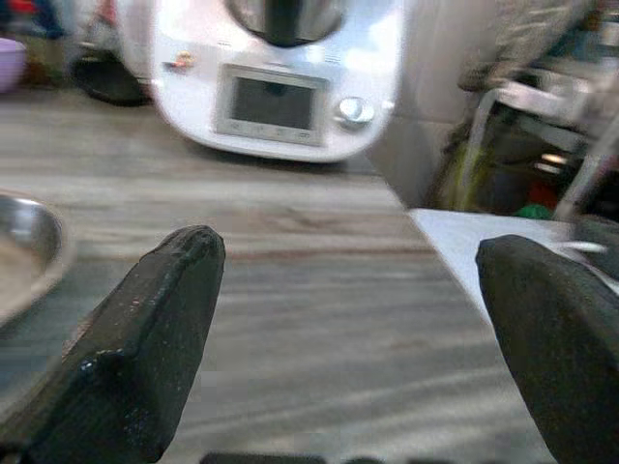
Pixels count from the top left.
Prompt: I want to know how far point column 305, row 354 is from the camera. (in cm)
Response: 21 cm

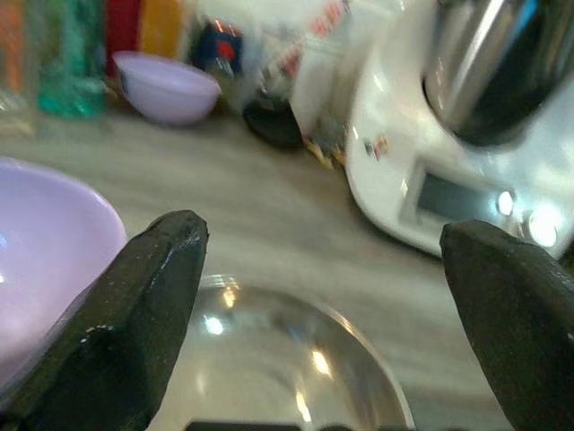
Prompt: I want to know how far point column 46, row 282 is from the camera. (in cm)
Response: 20 cm

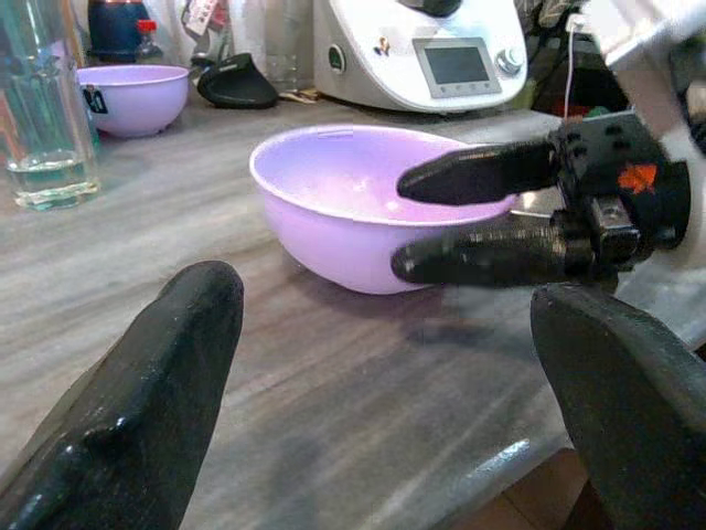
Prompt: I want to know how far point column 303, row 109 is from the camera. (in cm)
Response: 64 cm

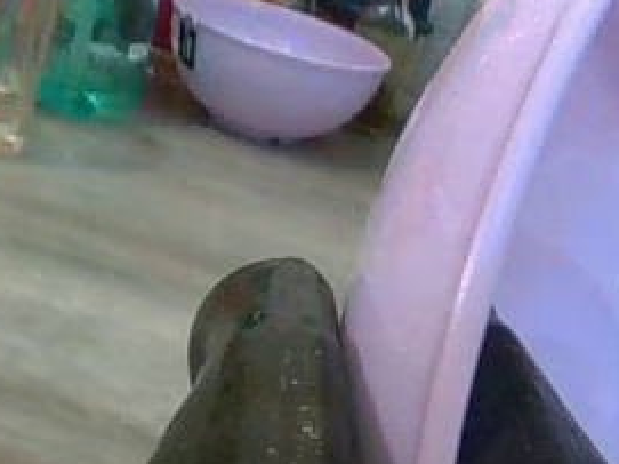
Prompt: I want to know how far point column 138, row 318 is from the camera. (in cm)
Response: 33 cm

